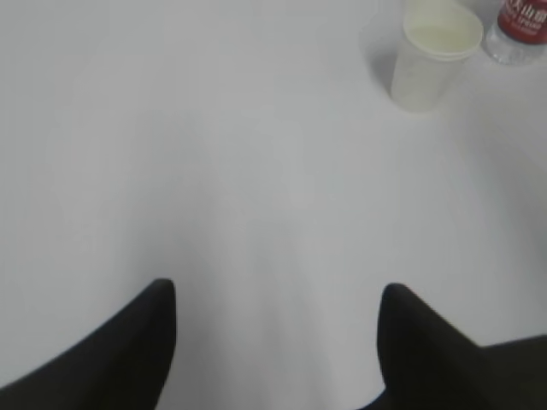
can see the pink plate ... No
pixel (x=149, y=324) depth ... 9.5 centimetres
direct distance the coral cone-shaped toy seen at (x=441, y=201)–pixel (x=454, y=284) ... No coral cone-shaped toy visible
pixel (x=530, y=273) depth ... 34.7 centimetres
